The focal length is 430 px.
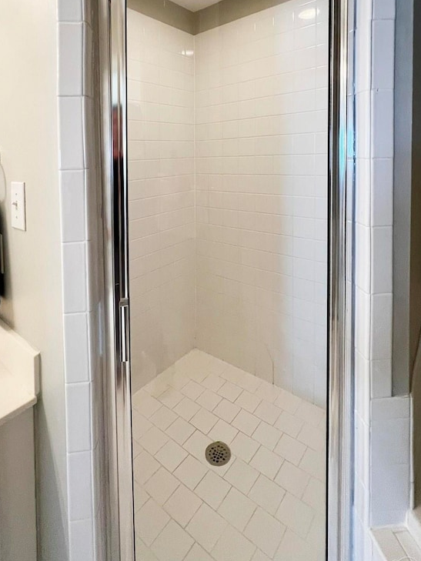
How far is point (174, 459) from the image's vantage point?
1.38 metres

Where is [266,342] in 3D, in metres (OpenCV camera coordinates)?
(0.21, 0.23, 1.58)

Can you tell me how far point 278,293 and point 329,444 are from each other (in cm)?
58

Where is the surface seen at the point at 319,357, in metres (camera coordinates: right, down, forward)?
(0.33, 0.23, 1.27)

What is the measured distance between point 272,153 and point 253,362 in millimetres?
756

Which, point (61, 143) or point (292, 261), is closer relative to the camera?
point (61, 143)

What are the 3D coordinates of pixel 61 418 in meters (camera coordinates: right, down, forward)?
(-0.35, 0.33, 1.03)

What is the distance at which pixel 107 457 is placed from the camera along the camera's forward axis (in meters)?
1.09

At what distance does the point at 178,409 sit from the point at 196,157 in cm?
85

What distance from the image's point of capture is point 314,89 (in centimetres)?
129

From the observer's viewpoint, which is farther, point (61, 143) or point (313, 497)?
point (313, 497)

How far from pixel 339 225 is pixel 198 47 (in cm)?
85

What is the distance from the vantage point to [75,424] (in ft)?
3.25

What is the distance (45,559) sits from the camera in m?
1.14

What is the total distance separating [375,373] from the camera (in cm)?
97

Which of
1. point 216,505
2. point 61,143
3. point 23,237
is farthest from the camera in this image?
point 216,505

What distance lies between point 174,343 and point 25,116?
826 mm

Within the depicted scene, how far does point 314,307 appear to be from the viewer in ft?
4.30

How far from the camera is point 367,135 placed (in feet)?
3.05

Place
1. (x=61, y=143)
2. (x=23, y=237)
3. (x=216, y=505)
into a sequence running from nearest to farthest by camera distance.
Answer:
(x=61, y=143) < (x=23, y=237) < (x=216, y=505)

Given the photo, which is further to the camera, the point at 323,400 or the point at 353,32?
the point at 323,400

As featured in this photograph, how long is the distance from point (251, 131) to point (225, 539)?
1350mm

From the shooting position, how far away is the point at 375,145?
3.01 feet
